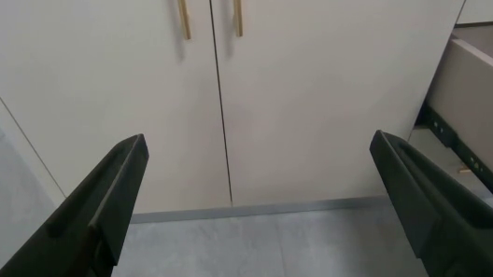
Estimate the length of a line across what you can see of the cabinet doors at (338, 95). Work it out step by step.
Physical size ≈ 40.0 cm
Edge pixels: (221, 95), (424, 95)
Size in pixels = 424 − 221 = 203 px
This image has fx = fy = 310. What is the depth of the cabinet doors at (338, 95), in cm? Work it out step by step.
Depth = focal length × physical size / size in pixels = 310 × 40.0 / 203 = 61.1 cm
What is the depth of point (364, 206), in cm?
88.7
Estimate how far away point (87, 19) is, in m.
0.460
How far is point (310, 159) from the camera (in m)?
0.700
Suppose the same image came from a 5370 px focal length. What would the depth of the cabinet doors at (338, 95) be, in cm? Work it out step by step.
Depth = focal length × physical size / size in pixels = 5370 × 40.0 / 203 = 1058.1 cm
